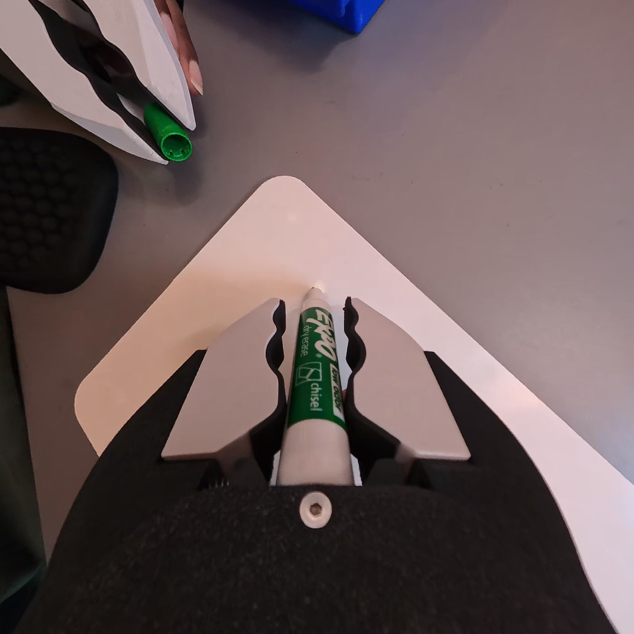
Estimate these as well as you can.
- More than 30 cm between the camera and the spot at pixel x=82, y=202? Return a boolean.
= false
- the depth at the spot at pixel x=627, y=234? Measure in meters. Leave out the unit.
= 0.135
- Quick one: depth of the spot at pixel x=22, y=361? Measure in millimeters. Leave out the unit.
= 219
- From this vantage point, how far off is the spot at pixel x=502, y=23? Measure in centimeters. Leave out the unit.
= 15.9
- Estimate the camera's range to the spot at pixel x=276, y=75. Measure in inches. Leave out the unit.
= 7.5
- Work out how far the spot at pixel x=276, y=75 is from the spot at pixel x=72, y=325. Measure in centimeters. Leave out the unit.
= 23.9
